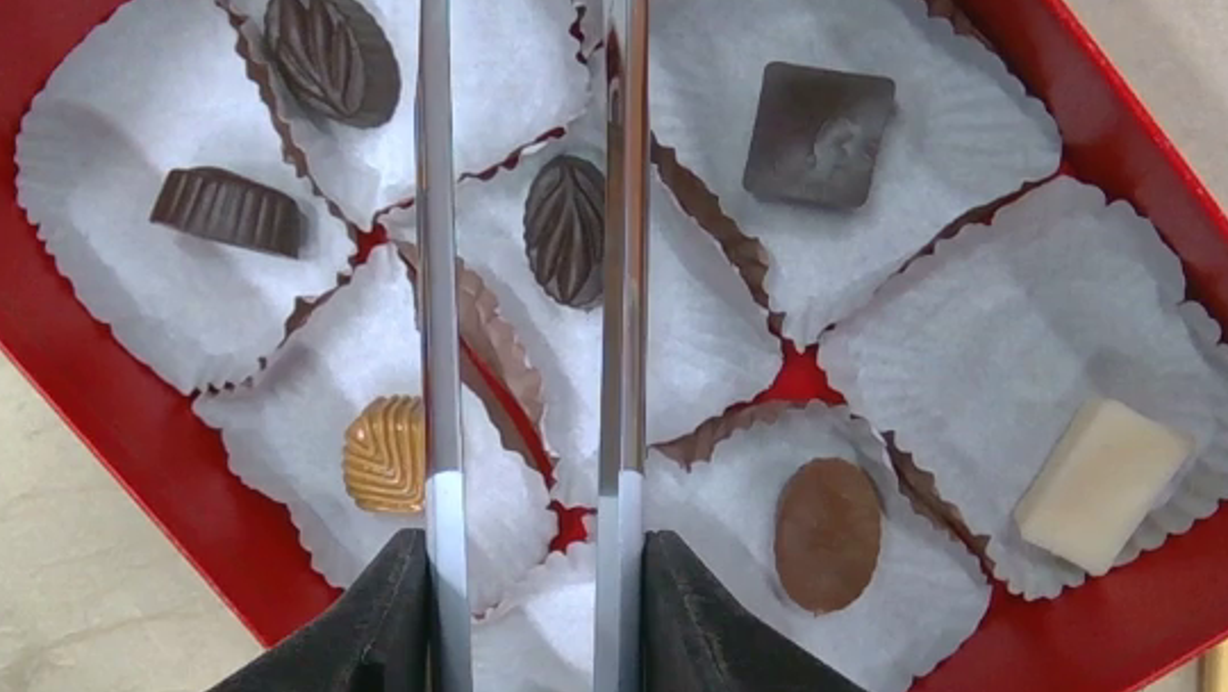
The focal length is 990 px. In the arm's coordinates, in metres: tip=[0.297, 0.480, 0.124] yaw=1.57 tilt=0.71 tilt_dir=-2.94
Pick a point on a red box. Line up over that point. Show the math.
Red box: pixel (1058, 656)
Spot straight below the gripper: (610, 431)
Offset right in the picture ≈ 0.098 m
Offset up in the picture ≈ -0.039 m
Picture right, in the arm's axes = (cos(yaw), sin(yaw)) = (cos(1.57), sin(1.57)) = (0.001, 1.000)
Picture up, in the arm's axes = (-sin(yaw), cos(yaw)) = (-1.000, 0.001)
Move = offset right × picture right + offset up × picture up = 0.098 × (0.001, 1.000) + (-0.039) × (-1.000, 0.001) = (0.039, 0.098) m
New position = tip + move = (0.297, 0.480) + (0.039, 0.098) = (0.336, 0.578) m
Length of the move = √(0.039² + 0.098²) = 0.105 m
Lined up already (within 0.02 m)? 0.105 ≥ 0.02, so no
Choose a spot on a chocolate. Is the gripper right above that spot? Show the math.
Chocolate: pixel (328, 44)
Spot straight below the gripper: (610, 431)
Offset right in the picture ≈ -0.065 m
Offset up in the picture ≈ 0.090 m
Picture right, in the arm's axes = (cos(yaw), sin(yaw)) = (cos(1.57), sin(1.57)) = (0.001, 1.000)
Picture up, in the arm's axes = (-sin(yaw), cos(yaw)) = (-1.000, 0.001)
Move = offset right × picture right + offset up × picture up = -0.065 × (0.001, 1.000) + 0.090 × (-1.000, 0.001) = (-0.090, -0.065) m
New position = tip + move = (0.297, 0.480) + (-0.090, -0.065) = (0.207, 0.415) m
Length of the move = √((-0.090)² + (-0.065)²) = 0.111 m
Lined up (within 0.02 m)? 0.111 ≥ 0.02, so no
